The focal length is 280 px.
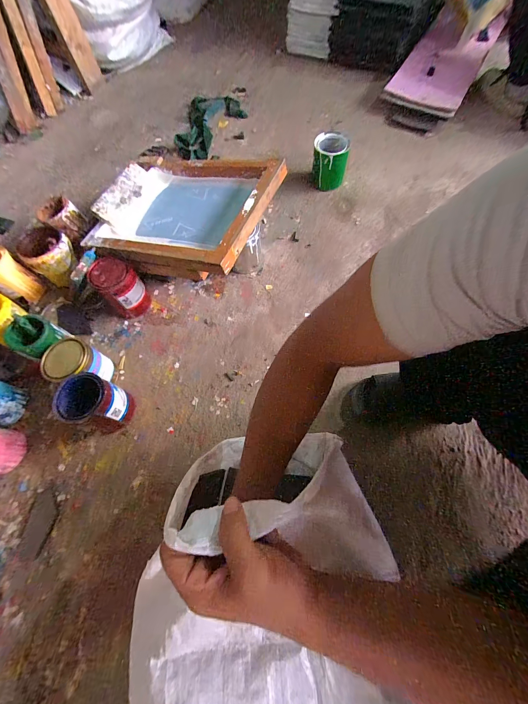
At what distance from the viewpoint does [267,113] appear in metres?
0.94

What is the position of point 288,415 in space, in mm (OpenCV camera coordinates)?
(34, 86, 380)

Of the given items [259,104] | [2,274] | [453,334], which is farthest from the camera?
[259,104]

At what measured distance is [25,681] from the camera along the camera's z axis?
527mm

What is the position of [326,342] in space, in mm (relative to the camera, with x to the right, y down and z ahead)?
(81, -13, 362)

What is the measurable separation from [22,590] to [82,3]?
185.0 cm

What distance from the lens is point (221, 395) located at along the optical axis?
27.83 inches

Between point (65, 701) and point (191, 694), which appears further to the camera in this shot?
point (65, 701)

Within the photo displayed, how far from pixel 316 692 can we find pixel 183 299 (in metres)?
0.79

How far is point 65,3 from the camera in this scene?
39.63 inches

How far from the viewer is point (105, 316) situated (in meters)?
0.81

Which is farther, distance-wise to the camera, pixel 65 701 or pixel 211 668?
pixel 65 701

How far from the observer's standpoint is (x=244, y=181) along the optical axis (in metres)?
0.77

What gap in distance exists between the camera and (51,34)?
1034 mm

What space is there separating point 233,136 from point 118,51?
69.1 cm

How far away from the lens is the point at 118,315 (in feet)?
2.63

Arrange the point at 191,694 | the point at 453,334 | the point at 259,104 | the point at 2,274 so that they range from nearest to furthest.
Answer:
1. the point at 453,334
2. the point at 191,694
3. the point at 2,274
4. the point at 259,104

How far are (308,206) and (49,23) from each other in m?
1.17

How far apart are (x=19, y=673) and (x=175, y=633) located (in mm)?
553

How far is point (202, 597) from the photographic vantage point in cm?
21.6

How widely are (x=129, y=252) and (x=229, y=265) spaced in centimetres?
28.1

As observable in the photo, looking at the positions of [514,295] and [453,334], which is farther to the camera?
[453,334]

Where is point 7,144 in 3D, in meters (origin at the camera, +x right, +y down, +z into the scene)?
(-1.030, -0.836, 1.126)
